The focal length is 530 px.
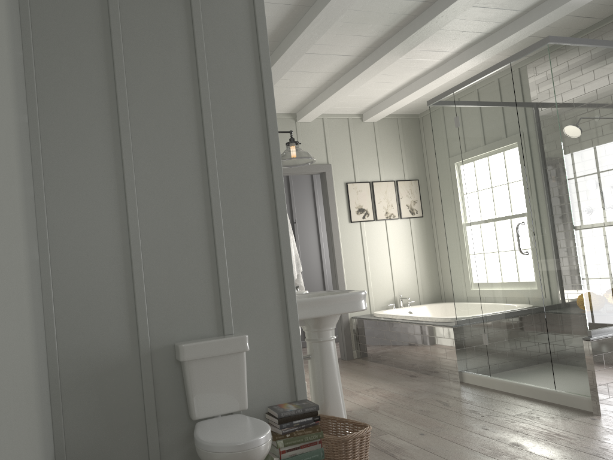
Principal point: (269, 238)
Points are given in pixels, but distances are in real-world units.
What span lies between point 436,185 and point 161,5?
14.8 ft

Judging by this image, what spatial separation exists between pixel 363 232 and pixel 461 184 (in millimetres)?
1949

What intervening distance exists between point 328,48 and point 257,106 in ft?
5.94

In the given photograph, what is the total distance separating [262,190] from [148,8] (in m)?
1.04

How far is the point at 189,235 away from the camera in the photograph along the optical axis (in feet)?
8.32

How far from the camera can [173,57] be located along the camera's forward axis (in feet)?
8.50

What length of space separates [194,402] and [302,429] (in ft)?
1.69

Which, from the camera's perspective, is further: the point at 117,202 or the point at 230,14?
the point at 230,14

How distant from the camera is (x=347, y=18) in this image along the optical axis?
3.75m

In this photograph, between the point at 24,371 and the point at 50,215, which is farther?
the point at 50,215

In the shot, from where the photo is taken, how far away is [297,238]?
23.6 feet

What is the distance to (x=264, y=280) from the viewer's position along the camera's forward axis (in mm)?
2645

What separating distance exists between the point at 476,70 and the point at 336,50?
1.69 m

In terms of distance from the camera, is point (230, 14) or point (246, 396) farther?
point (230, 14)

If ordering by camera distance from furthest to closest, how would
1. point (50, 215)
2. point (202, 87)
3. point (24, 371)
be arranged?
point (202, 87) → point (50, 215) → point (24, 371)

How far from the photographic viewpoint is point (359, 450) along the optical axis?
268 centimetres

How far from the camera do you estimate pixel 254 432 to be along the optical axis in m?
2.11

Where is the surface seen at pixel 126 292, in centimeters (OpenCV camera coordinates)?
(-65, 25, 241)

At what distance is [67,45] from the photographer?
2422 millimetres

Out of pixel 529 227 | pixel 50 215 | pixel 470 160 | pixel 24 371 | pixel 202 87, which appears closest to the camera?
pixel 24 371

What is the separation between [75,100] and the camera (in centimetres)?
241

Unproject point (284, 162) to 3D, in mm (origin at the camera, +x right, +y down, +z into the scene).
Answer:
(86, -428, 2972)

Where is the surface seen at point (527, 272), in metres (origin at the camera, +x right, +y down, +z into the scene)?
(1.78, 0.23, 3.66)
